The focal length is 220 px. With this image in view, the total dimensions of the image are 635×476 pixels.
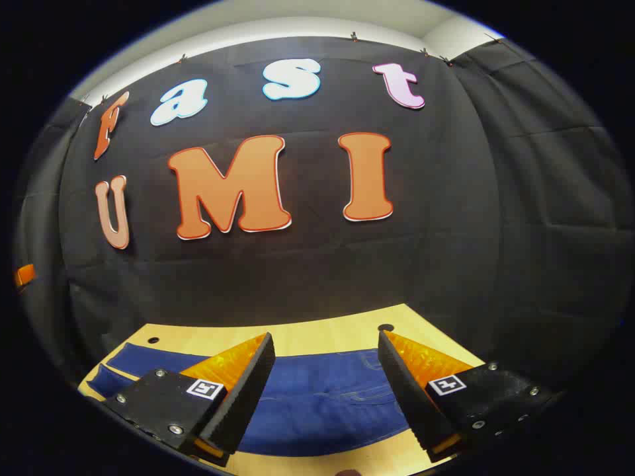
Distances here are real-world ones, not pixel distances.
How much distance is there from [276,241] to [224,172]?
248 mm

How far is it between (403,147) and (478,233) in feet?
1.251

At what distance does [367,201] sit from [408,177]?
0.556 ft

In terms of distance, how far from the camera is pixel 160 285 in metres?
0.529

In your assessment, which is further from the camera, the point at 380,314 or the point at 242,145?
the point at 380,314

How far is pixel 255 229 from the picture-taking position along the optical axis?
0.519 meters

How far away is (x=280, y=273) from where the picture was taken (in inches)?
22.54

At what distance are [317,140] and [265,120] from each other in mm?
168

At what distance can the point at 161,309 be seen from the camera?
1.780ft

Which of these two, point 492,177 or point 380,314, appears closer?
point 492,177

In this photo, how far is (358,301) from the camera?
63.5cm

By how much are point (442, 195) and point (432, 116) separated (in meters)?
0.344

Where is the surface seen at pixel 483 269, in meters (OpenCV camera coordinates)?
(0.513, 0.106, 0.501)

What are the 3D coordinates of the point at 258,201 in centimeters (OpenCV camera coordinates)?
(-14.6, -10.1, 50.0)

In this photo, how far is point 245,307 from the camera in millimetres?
584

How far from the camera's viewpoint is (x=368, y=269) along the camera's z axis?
614 mm

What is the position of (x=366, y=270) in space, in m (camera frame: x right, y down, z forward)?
(0.145, 0.108, 0.613)

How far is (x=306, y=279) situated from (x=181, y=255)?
0.375 metres

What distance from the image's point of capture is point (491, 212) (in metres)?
0.468

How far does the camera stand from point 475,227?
51.9 centimetres
